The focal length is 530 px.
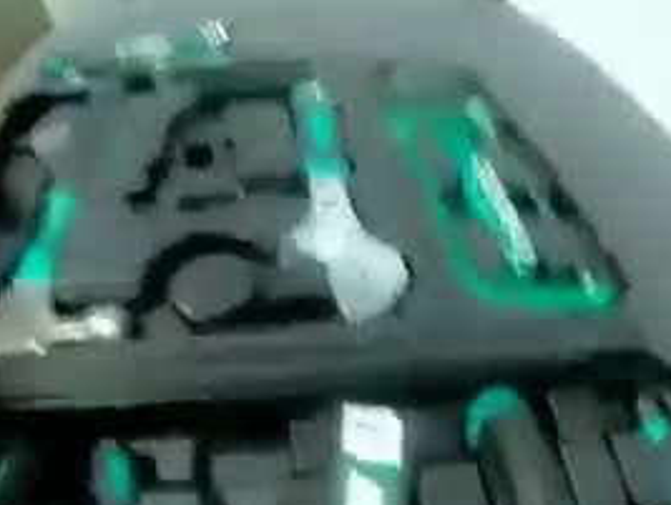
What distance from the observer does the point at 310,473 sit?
0.523ft

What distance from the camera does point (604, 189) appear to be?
321mm

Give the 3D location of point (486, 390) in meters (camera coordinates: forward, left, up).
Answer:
(0.187, -0.056, -0.050)

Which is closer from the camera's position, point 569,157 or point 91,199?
point 91,199

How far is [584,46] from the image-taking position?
2.020 ft

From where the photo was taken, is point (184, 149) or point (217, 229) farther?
point (184, 149)

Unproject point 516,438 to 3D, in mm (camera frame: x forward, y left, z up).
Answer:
(170, -64, -63)

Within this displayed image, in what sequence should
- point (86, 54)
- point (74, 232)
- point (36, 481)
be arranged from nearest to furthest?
point (36, 481), point (74, 232), point (86, 54)

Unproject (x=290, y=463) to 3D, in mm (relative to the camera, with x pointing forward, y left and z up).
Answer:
(162, 15, -68)

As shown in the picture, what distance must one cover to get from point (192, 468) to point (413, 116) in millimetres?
255

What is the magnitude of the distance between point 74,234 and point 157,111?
11.9cm

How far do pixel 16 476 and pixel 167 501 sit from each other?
59 mm

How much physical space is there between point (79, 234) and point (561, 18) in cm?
69.7

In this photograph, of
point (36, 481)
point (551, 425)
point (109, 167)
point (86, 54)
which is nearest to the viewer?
point (36, 481)

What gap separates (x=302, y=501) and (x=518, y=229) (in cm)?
16.9

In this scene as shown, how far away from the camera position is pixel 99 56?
0.457 meters

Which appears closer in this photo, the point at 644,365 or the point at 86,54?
the point at 644,365

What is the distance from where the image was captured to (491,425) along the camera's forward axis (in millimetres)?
175

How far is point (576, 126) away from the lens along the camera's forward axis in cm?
39.5

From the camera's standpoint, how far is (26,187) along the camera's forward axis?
10.39 inches

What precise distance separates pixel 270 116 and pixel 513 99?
0.217m

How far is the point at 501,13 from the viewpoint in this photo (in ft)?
2.249

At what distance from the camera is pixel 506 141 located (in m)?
0.326
